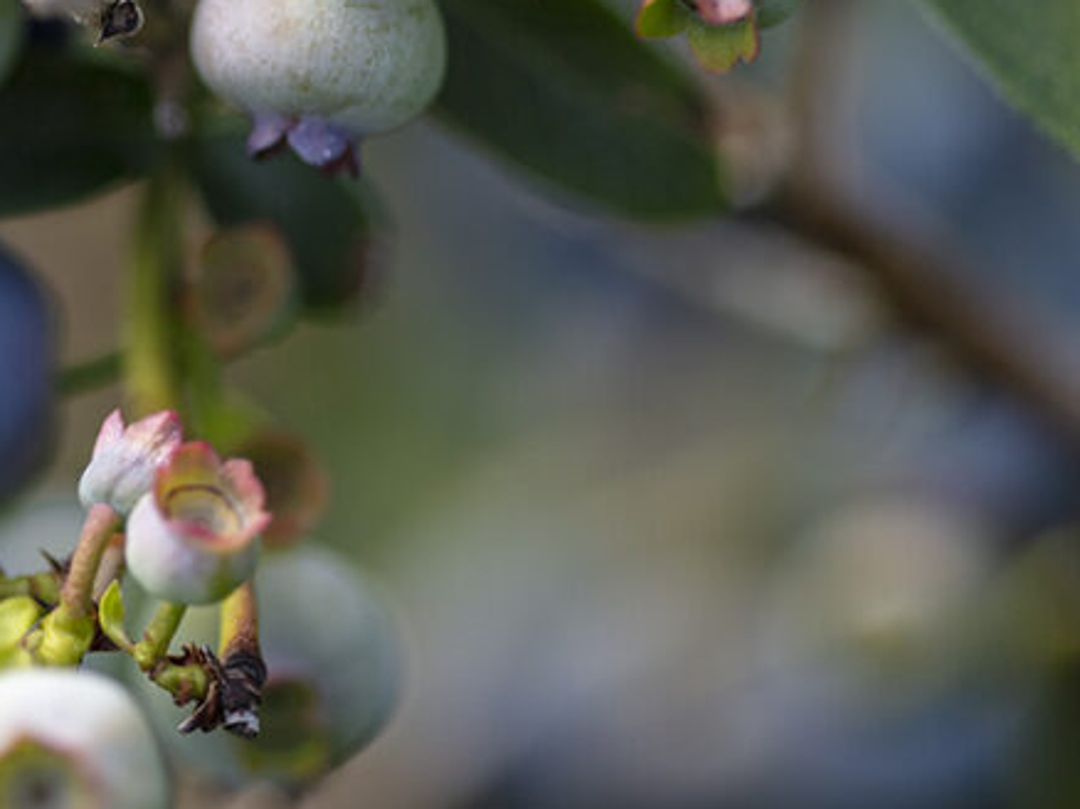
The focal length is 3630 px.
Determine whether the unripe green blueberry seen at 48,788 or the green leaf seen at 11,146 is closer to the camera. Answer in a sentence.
It looks like the unripe green blueberry is nearer.

